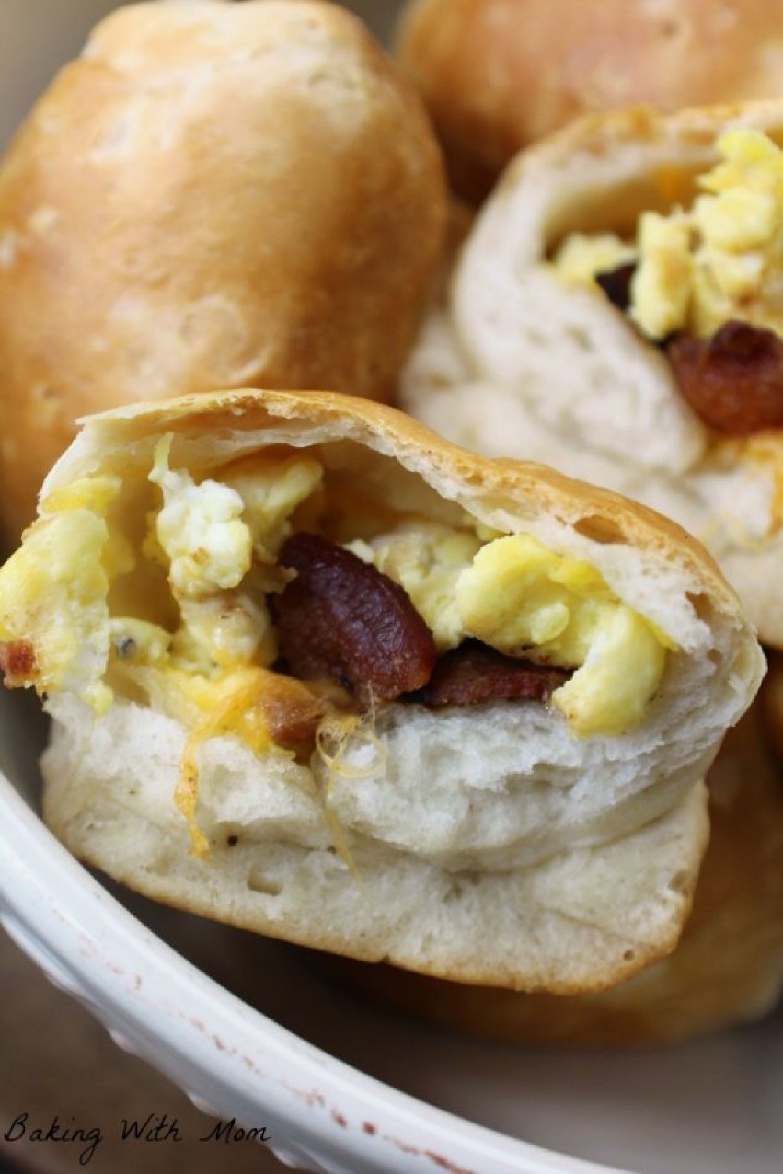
Distance from the spot at pixel column 450, row 840 to the cooked bacon piece at pixel column 349, row 623?

0.9in

what depth is the spot at pixel column 450, row 840 at

7.6in

Tell me the distance from the viewpoint to the cooked bacon piece at pixel column 349, row 623.

7.6in

i need the depth for the yellow cheese shred at pixel column 214, row 726

7.5in

dist the egg chunk at pixel column 530, row 616 to the yellow cheese shred at pixel column 214, row 726?

1.2in

need distance the spot at pixel column 211, row 166 to the spot at pixel column 190, row 329

0.7in

Camera distance of the egg chunk at pixel column 530, row 616?

7.4in

Depth estimate for the spot at pixel column 211, row 166, please.

8.8in

